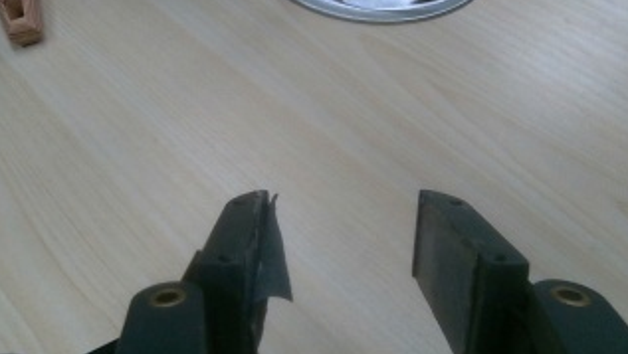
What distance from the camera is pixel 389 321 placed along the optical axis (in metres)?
0.158

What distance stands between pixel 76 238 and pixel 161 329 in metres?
0.136

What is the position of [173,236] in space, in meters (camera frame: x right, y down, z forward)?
(-0.057, 0.024, 0.174)

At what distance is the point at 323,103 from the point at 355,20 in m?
0.063

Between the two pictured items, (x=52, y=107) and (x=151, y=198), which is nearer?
(x=151, y=198)

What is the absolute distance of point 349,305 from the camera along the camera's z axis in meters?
0.161

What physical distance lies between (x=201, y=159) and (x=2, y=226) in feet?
0.281

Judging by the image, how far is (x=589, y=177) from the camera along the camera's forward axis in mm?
194

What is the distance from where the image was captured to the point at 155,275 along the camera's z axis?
16.5cm

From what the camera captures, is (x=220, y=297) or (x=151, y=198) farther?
(x=151, y=198)

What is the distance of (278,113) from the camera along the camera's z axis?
0.685ft

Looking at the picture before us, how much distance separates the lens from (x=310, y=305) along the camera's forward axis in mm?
161

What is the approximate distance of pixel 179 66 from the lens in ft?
0.733

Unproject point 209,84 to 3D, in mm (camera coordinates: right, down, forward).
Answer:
(-53, -47, 217)

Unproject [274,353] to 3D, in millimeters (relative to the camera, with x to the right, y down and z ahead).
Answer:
(-14, 63, 151)

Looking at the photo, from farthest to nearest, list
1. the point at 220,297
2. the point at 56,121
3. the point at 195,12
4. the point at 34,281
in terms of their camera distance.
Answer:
1. the point at 195,12
2. the point at 56,121
3. the point at 34,281
4. the point at 220,297

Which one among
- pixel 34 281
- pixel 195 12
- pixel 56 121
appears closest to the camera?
pixel 34 281

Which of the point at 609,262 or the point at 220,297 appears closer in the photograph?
the point at 220,297

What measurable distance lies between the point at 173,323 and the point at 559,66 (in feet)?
0.780

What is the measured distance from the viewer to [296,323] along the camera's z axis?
0.515 ft

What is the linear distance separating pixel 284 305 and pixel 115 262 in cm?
6.9

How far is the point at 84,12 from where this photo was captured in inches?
9.61

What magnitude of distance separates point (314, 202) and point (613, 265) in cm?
12.2
